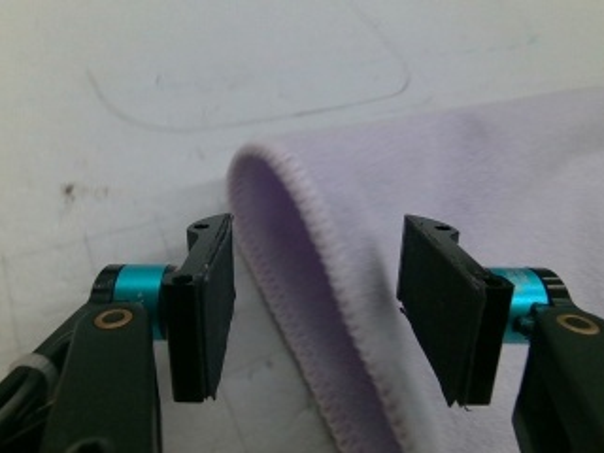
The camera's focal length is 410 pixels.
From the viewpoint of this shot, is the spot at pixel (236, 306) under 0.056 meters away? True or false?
false
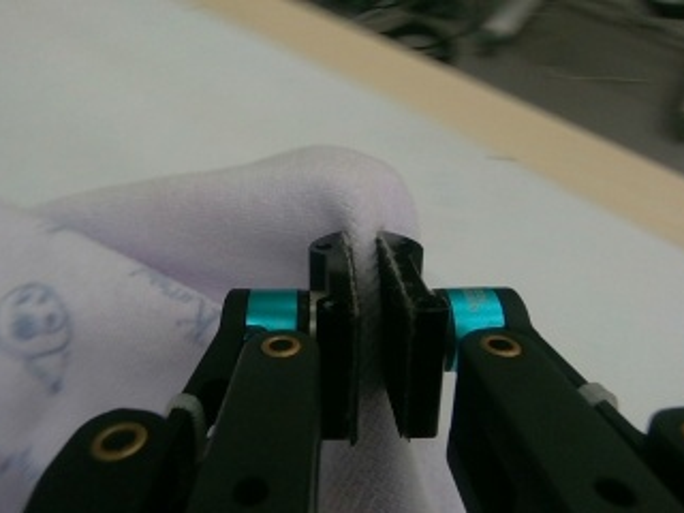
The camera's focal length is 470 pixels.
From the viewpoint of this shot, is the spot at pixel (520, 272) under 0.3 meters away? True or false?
true
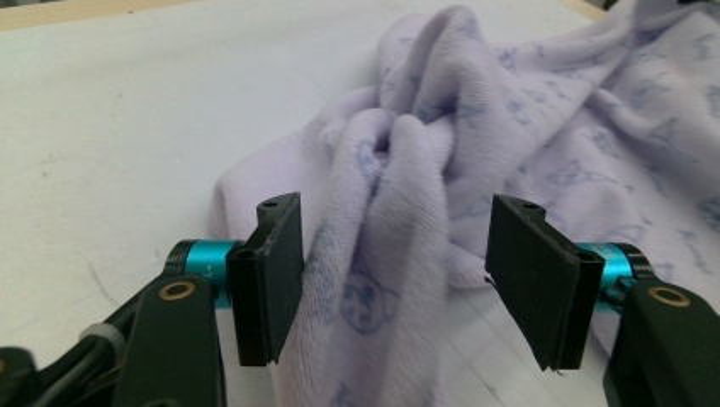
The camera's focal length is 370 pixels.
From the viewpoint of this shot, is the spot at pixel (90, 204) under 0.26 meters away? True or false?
true
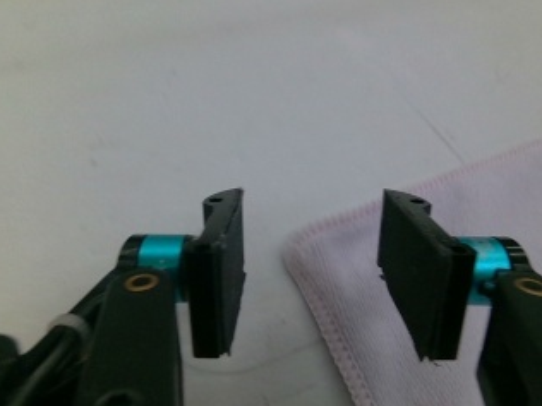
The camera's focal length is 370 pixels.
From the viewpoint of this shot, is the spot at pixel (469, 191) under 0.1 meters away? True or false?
false
